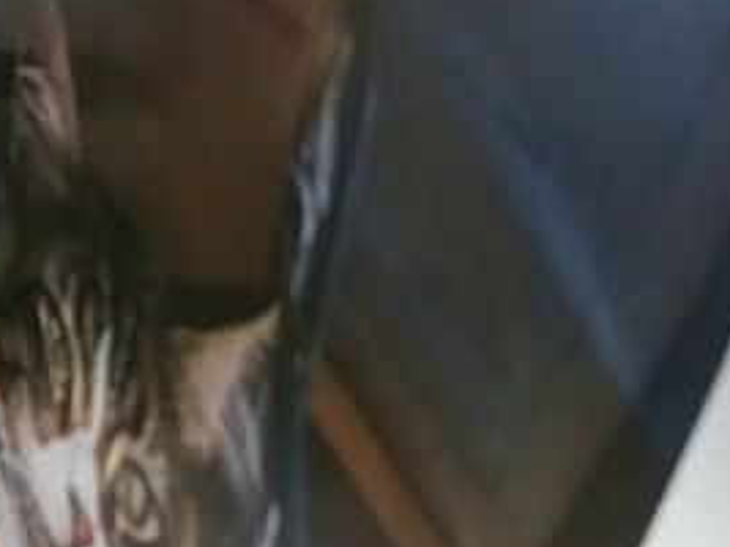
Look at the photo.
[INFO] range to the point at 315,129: 15.3 centimeters
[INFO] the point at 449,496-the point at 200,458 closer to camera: The point at 449,496
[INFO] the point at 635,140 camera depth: 11.1 centimeters
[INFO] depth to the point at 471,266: 13.1 centimeters
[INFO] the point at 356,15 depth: 14.5 centimeters
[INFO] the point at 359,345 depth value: 14.9 centimeters
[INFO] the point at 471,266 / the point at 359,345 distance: 2.2 centimeters
